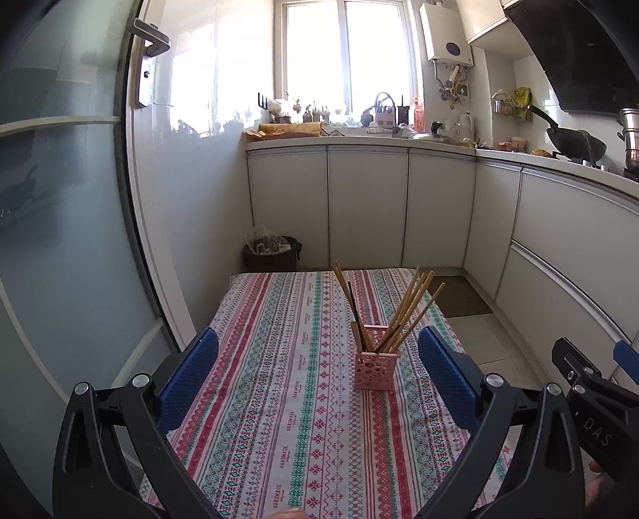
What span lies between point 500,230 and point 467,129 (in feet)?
2.87

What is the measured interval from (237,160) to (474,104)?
1619 mm

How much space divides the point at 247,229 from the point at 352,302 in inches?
35.34

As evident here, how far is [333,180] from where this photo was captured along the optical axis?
1.14 metres

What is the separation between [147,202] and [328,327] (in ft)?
1.51

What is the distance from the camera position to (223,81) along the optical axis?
0.74 metres

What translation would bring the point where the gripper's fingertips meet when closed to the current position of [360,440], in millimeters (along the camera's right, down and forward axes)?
(64, 240, 171)

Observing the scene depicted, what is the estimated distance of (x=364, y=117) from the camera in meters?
1.48

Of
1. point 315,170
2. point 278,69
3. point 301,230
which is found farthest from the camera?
point 278,69

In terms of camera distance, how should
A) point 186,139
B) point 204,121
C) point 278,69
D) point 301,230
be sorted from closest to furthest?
point 186,139 → point 204,121 → point 301,230 → point 278,69

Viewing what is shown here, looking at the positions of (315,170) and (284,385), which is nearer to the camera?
(284,385)

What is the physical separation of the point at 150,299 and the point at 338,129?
157.7 cm

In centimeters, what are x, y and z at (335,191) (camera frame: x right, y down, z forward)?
(7.7, -34.0, 115.8)

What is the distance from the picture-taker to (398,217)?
1193 mm

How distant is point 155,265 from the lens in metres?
0.36

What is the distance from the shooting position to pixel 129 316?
0.30 meters

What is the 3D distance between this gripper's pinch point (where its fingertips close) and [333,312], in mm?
493

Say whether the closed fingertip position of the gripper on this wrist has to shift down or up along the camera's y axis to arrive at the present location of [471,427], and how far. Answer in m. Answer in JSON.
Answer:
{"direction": "down", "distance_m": 0.020}

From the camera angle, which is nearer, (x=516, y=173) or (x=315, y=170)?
(x=516, y=173)

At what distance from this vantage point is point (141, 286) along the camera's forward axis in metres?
0.34

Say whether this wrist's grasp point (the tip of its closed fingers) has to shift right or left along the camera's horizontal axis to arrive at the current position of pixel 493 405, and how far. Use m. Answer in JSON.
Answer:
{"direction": "right", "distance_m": 0.053}

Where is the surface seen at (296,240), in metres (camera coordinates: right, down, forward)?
(-0.110, -0.099, 1.163)

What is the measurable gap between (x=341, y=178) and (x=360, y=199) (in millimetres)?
137

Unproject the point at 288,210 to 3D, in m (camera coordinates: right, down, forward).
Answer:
(-0.154, -0.254, 1.209)

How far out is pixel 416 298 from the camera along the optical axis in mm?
379

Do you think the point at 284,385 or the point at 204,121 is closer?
the point at 284,385

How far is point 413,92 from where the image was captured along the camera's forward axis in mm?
1390
